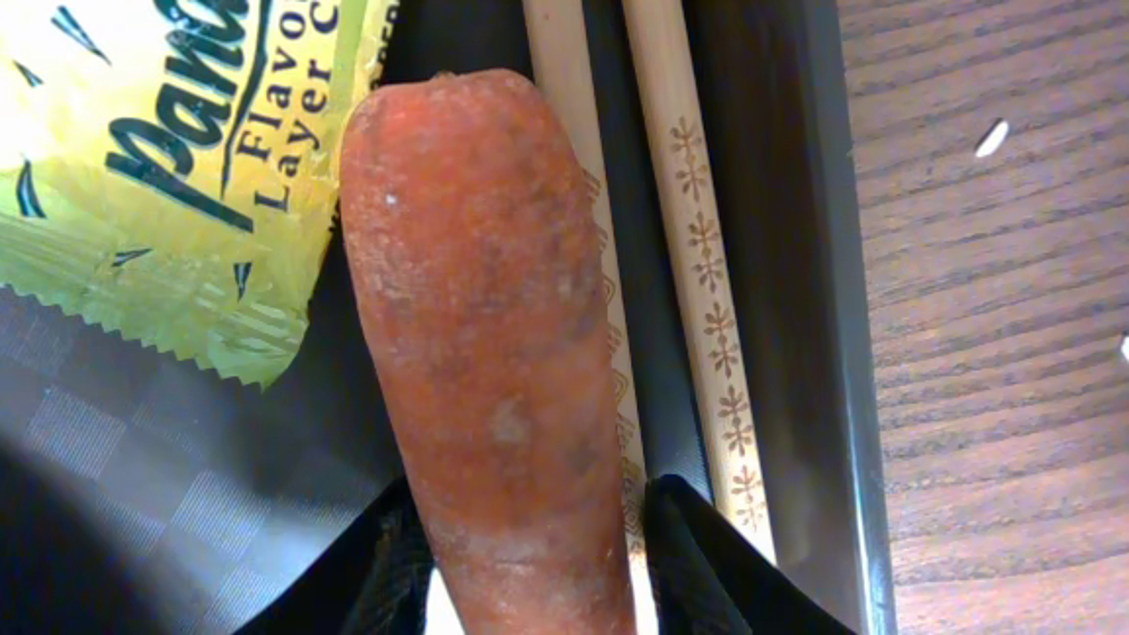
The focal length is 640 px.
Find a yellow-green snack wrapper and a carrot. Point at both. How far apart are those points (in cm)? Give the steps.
Yellow-green snack wrapper: at (165, 53), depth ≈ 7.7 cm
Carrot: at (465, 202), depth ≈ 6.2 cm
Offset in the image plane ≈ 4.3 cm
Depth offset = 7.7 − 6.2 = 1.5 cm
Straight-line distance = √(offset in the image plane² + depth offset²) = √(4.3² + 1.5²) = 4.6 cm
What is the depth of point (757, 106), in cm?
8.6
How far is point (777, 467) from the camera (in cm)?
9.6
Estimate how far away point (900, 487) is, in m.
0.105
